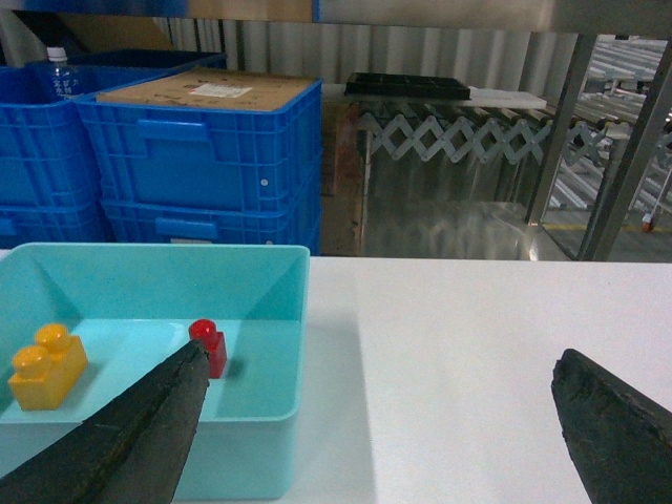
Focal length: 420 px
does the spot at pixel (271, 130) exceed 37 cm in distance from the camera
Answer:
Yep.
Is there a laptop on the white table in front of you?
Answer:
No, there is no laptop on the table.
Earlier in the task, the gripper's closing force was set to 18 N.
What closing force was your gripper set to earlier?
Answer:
18 N
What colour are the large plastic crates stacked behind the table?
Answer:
The large plastic crates are blue.
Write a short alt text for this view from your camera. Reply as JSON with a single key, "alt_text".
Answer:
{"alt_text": "A teal bin holding a few toy-like blocks on a white table, with blue plastic crates and an expanding metal lattice behind it."}
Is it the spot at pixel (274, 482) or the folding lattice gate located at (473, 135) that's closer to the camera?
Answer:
The spot at pixel (274, 482).
